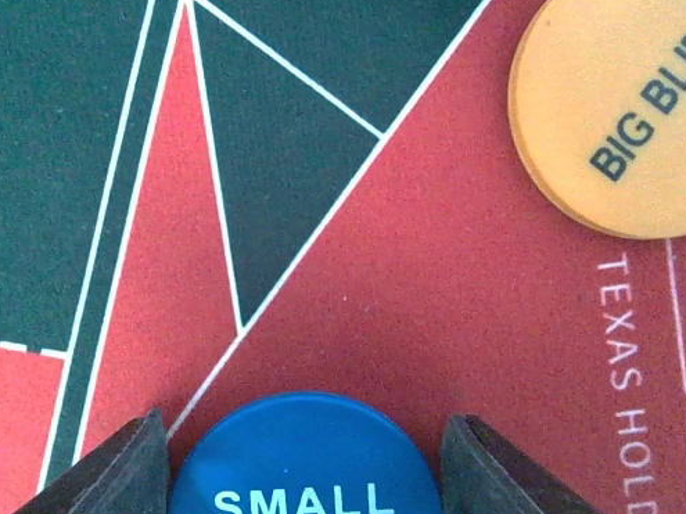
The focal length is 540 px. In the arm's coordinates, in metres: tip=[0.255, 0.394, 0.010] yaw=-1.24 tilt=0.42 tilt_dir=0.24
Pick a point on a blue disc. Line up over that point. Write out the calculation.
Blue disc: at (305, 491)
Going straight down, the gripper lands at: (305, 446)
Gap right in the image ~ 0.000 m
Gap up in the image ~ -0.006 m
Image right, in the arm's axes = (cos(yaw), sin(yaw)) = (cos(-1.24), sin(-1.24)) = (0.325, -0.946)
Image up, in the arm's axes = (-sin(yaw), cos(yaw)) = (0.946, 0.325)
Move = gap right * image right + gap up * image up = 0.000 * (0.325, -0.946) + (-0.006) * (0.946, 0.325) = (-0.006, -0.002) m
Goal = tip + move = (0.255, 0.394) + (-0.006, -0.002) = (0.249, 0.392) m
Distance to move = sqrt((-0.006)**2 + (-0.002)**2) = 0.006 m
Lined up before moving (within 0.02 m)? 0.006 < 0.02, so yes
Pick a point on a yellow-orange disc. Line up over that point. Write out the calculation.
Yellow-orange disc: at (622, 90)
Going straight down, the gripper lands at: (305, 446)
Gap right in the image ~ 0.054 m
Gap up in the image ~ 0.061 m
Image right, in the arm's axes = (cos(yaw), sin(yaw)) = (cos(-1.24), sin(-1.24)) = (0.325, -0.946)
Image up, in the arm's axes = (-sin(yaw), cos(yaw)) = (0.946, 0.325)
Move = gap right * image right + gap up * image up = 0.054 * (0.325, -0.946) + 0.061 * (0.946, 0.325) = (0.075, -0.031) m
Goal = tip + move = (0.255, 0.394) + (0.075, -0.031) = (0.330, 0.363) m
Distance to move = sqrt(0.075**2 + (-0.031)**2) = 0.081 m
Lined up before moving (within 0.02 m)? 0.081 >= 0.02, so no
